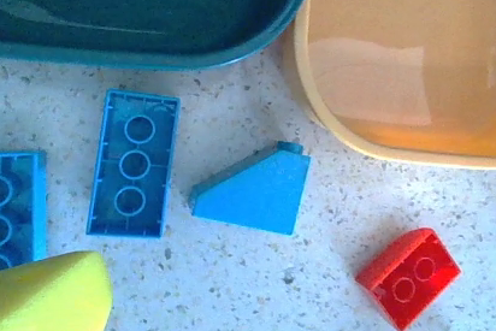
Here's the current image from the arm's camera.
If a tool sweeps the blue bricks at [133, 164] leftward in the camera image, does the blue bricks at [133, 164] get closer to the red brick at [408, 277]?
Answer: no
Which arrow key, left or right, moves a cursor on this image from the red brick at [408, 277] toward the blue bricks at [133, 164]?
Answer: left
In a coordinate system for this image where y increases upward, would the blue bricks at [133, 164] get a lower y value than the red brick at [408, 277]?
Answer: no
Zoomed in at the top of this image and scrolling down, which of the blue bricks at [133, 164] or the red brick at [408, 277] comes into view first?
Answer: the blue bricks
